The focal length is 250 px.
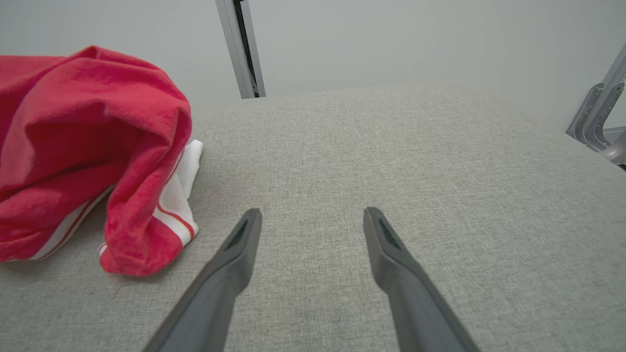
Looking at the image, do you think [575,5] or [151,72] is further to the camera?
[575,5]

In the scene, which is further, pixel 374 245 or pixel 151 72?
pixel 151 72

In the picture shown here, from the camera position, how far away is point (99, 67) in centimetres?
12.7

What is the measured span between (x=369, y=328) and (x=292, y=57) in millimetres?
599

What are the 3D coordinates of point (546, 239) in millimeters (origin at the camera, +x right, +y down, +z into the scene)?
(152, 41, 163)

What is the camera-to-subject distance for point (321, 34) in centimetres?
56.9

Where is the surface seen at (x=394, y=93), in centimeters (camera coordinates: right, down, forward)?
(11.5, -11.7, 35.7)

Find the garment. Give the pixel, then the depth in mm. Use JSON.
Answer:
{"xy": [79, 158], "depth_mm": 144}

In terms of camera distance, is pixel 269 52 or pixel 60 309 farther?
pixel 269 52

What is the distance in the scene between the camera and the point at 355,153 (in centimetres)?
24.0

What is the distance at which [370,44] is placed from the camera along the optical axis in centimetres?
58.7

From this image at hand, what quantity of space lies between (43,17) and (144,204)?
688 mm

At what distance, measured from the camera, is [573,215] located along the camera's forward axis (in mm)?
177

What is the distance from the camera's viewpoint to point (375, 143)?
0.826ft

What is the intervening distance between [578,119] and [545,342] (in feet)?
3.066

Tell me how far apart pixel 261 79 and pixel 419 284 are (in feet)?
2.110

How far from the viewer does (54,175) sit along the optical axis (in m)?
0.144

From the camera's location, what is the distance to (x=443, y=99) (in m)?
0.332
